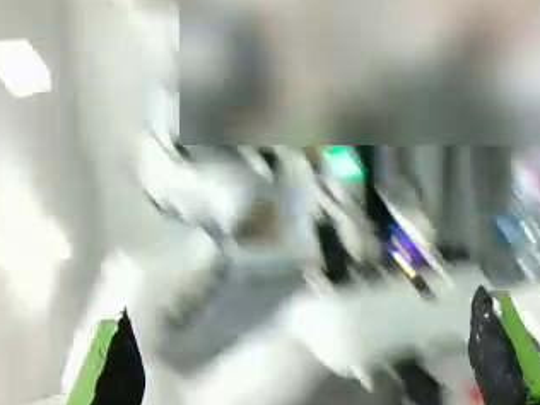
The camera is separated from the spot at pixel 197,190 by 104 cm.
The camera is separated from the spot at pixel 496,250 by 67 cm.
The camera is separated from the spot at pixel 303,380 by 96 cm.
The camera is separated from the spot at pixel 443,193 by 73 cm.
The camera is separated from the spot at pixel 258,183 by 100 cm.
